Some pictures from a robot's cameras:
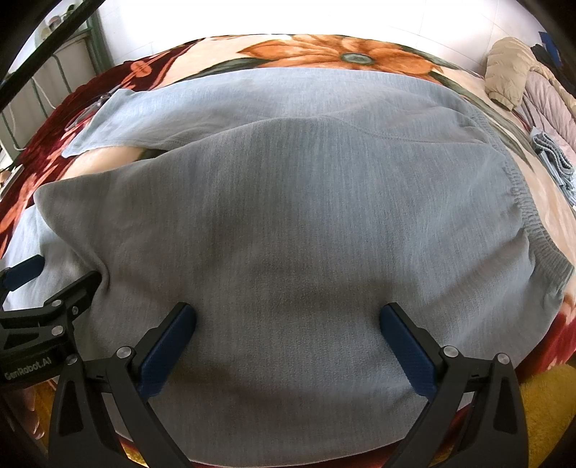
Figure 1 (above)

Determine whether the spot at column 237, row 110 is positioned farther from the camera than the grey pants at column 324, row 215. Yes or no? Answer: Yes.
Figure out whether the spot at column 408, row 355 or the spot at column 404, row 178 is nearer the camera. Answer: The spot at column 408, row 355.
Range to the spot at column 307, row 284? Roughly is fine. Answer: 10 centimetres.
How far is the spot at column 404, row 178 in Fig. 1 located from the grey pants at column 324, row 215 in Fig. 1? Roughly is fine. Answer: 6 centimetres.
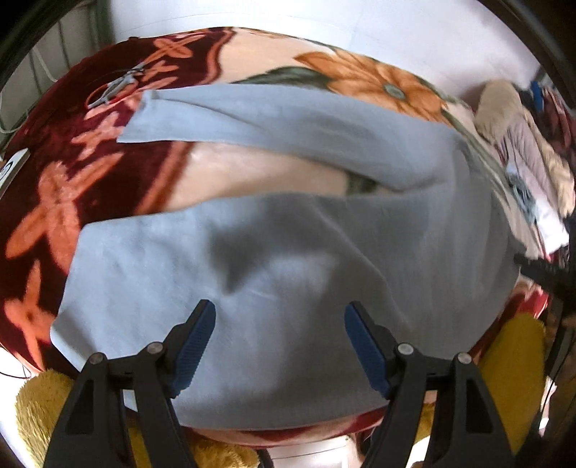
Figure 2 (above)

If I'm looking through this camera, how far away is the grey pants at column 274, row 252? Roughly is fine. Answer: 16 centimetres.
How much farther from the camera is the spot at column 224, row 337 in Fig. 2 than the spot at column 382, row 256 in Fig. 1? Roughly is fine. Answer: 2 centimetres.
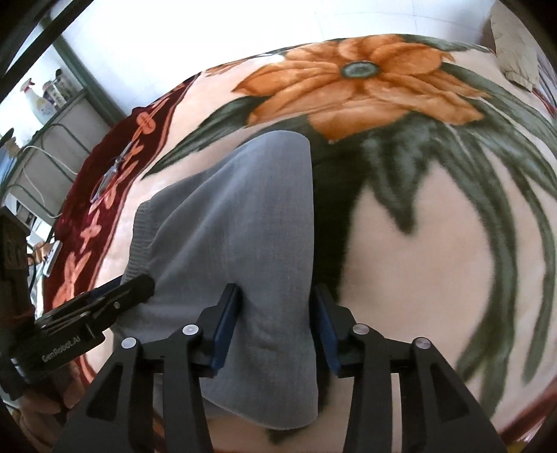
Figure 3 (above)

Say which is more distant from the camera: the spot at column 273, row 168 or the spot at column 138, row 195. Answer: The spot at column 138, row 195.
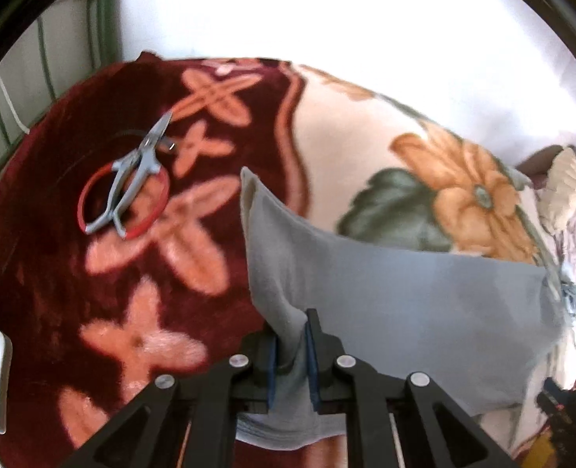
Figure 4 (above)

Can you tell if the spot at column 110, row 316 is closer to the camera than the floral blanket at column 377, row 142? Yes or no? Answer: Yes.
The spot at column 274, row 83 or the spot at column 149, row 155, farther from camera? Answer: The spot at column 274, row 83.
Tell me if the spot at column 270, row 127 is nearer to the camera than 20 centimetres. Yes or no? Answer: No.
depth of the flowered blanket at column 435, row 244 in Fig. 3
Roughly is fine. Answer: 11 centimetres.
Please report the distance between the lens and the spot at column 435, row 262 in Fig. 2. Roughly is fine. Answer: 18 centimetres.
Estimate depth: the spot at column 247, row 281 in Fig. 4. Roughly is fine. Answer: 20 centimetres.
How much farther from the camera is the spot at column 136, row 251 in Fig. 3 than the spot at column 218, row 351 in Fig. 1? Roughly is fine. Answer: 6 centimetres.
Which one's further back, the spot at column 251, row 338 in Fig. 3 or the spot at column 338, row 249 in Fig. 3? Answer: The spot at column 338, row 249 in Fig. 3.
